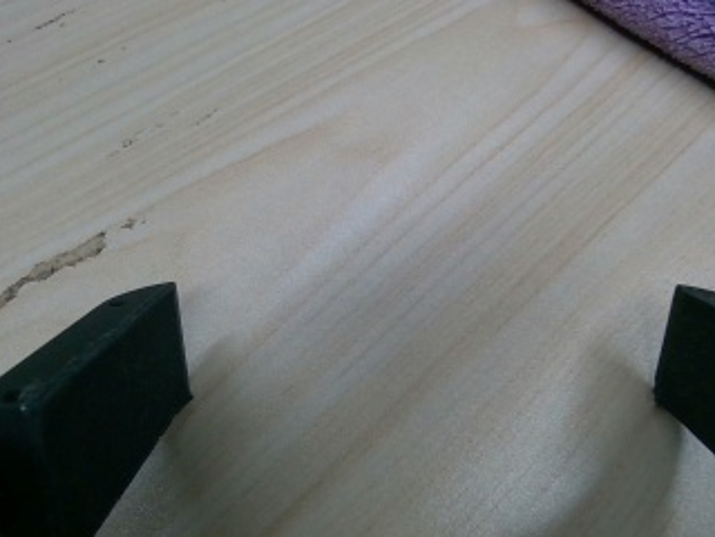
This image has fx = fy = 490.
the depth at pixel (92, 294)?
Somewhere near 110 mm.
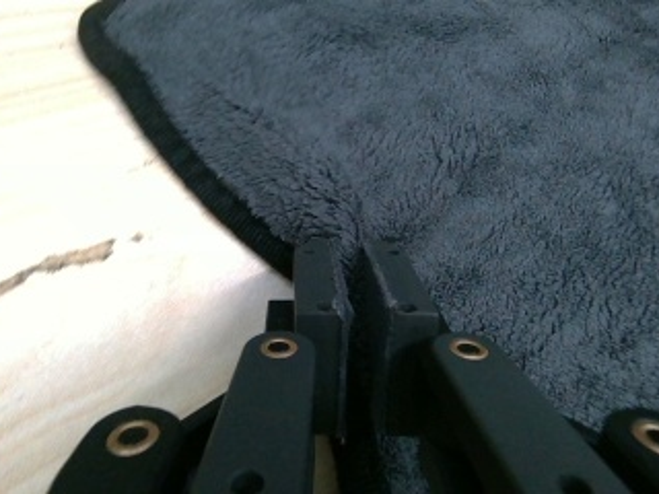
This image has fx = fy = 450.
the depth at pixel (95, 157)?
Somewhere near 125 mm.
